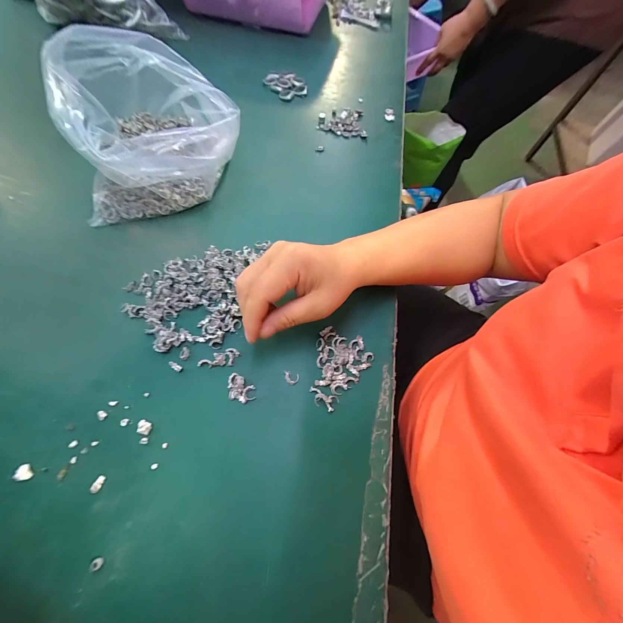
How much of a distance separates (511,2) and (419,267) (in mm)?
741

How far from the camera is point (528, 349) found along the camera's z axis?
7.95 inches

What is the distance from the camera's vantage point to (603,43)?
0.587 metres

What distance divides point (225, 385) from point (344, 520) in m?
0.147

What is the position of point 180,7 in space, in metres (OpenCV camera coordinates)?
(-0.251, -0.583, 0.538)

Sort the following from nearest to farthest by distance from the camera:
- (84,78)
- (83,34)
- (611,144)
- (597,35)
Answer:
(83,34) < (84,78) < (597,35) < (611,144)

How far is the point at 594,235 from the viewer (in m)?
0.203

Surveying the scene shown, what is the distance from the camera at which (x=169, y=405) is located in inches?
9.72

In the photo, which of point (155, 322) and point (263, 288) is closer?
point (263, 288)

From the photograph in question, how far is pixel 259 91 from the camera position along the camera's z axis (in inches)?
17.78

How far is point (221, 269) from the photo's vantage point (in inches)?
12.01

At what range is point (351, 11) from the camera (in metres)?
0.511

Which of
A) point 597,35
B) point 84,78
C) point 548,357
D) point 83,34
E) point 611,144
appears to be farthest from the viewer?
point 611,144

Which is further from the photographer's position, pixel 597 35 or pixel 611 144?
pixel 611 144

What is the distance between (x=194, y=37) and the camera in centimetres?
49.6

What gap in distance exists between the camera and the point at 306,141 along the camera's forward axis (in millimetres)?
404

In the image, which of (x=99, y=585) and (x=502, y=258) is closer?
(x=99, y=585)

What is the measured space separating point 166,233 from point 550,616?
0.405m

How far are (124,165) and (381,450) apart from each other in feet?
1.142

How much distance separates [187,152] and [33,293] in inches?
8.44

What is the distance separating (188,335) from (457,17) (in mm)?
796

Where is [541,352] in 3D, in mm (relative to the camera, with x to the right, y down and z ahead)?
(160, 29, 195)

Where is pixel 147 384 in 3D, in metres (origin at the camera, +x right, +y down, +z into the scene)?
(-0.148, 0.066, 0.254)
